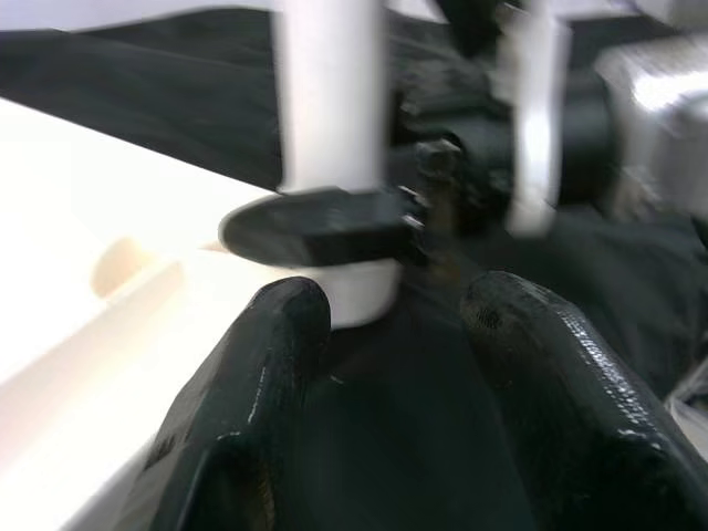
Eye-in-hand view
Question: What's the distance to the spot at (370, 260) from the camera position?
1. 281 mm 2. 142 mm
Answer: 2

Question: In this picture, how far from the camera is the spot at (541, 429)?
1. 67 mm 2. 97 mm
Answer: 1

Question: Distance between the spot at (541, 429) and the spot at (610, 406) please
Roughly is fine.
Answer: 13 mm

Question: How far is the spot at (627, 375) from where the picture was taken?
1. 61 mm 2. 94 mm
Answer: 1

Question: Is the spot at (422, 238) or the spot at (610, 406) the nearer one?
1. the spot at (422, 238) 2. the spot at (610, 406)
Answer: 2

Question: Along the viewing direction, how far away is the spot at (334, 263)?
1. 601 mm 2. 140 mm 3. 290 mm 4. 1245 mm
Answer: 2

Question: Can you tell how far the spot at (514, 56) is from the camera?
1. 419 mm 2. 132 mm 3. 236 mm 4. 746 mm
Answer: 2

